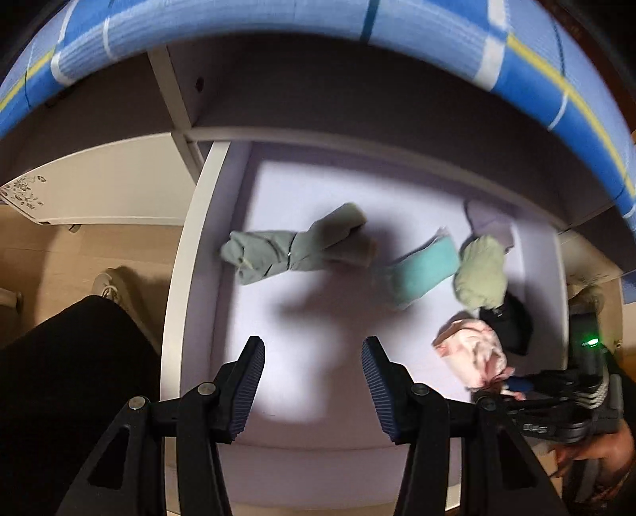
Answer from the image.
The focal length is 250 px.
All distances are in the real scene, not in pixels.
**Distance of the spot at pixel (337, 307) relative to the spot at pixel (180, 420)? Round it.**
Around 20 centimeters

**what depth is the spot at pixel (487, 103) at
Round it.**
Around 24 centimeters

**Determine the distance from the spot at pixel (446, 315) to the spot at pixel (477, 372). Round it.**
Around 8 centimeters

